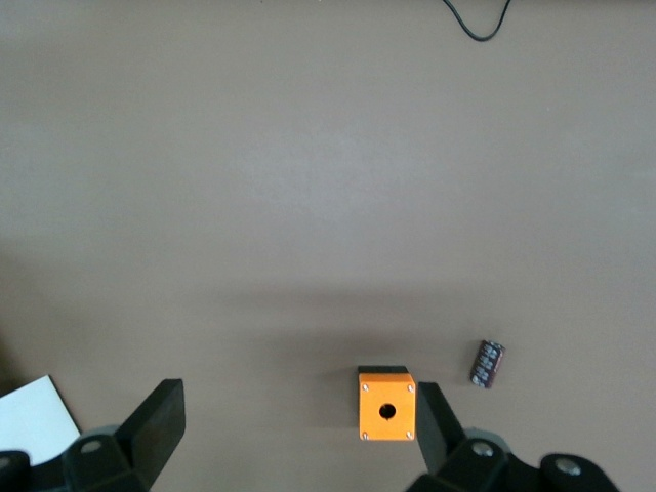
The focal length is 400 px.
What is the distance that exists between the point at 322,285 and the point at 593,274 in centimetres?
39.2

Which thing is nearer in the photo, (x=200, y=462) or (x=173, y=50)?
(x=173, y=50)

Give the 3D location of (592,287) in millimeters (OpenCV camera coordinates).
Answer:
(380, 58, 569)

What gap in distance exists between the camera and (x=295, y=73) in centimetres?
55.1

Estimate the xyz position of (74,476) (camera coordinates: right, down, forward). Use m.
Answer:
(-0.064, 0.057, 0.098)

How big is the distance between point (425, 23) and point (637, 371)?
23.14 inches

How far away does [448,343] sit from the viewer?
0.576m

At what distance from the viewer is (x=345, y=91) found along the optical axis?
0.552 meters

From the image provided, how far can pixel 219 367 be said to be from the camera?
0.580m

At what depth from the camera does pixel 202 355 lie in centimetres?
57.9

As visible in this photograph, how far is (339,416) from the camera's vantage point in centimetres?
58.4

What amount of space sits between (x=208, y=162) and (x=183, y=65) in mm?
139

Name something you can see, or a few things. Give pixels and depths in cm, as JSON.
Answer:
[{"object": "cube", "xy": [386, 405], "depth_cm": 54.0}]

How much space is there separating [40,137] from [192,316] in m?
0.333

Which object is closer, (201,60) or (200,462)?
(201,60)

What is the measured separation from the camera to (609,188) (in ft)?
1.834

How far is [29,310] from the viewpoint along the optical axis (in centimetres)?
57.6
